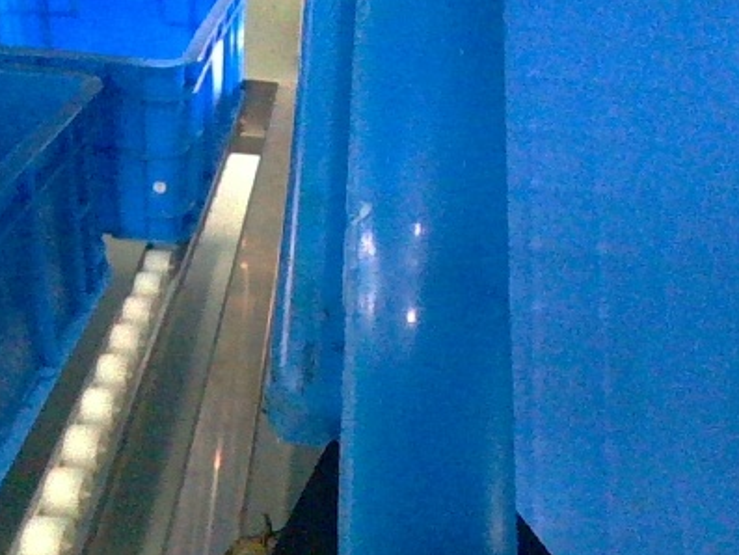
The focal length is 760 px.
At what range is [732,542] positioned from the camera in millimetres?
223

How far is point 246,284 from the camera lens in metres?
0.585

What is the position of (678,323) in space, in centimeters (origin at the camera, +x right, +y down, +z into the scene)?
(9.7, 1.4, 24.2)

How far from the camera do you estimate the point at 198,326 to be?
54.6 cm

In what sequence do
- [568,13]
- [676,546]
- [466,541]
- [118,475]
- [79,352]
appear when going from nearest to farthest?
[466,541] < [676,546] < [568,13] < [118,475] < [79,352]

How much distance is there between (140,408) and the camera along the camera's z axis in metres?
0.483

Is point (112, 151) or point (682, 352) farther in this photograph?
point (112, 151)

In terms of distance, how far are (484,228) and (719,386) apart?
193 millimetres

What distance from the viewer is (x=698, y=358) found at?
0.784ft

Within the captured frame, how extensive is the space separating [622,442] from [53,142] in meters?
0.365

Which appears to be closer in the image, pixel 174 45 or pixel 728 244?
pixel 728 244

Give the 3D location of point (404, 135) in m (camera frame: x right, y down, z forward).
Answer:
(0.003, -0.014, 0.076)

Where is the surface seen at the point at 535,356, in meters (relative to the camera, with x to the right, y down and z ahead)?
(0.050, 0.024, 0.234)

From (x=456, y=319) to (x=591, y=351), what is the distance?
0.580 feet

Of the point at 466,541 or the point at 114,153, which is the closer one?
the point at 466,541

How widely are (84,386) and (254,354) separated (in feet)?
0.390

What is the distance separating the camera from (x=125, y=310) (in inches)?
23.21

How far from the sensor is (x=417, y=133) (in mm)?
76

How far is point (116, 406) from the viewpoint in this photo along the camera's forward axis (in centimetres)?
49.0

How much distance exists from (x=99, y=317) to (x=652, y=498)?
482 mm

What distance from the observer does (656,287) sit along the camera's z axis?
245 mm

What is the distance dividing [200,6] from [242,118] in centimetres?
20.8

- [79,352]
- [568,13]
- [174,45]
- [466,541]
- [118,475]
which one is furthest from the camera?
[174,45]
